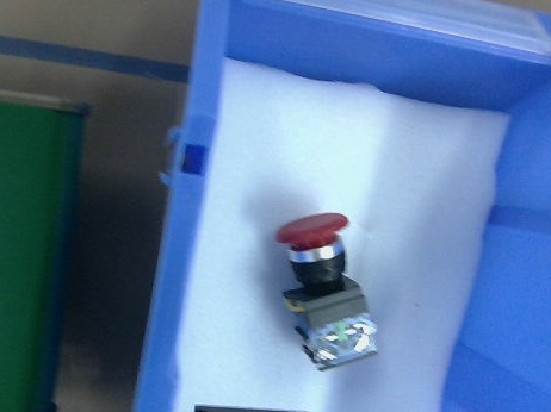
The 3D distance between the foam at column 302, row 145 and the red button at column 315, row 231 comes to 55 millimetres.
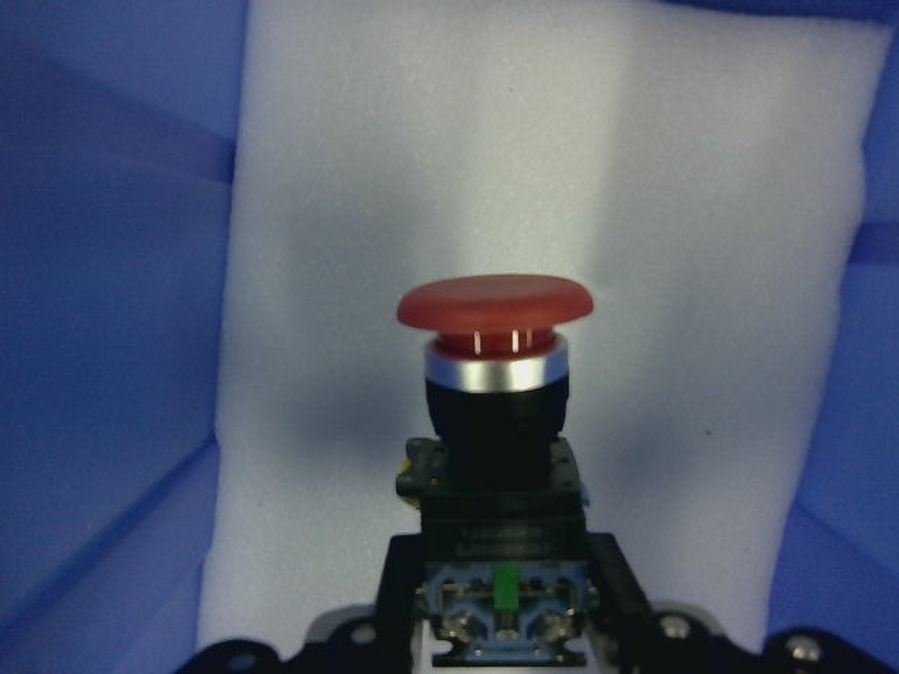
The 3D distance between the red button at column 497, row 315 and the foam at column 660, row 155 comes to 82 millimetres.
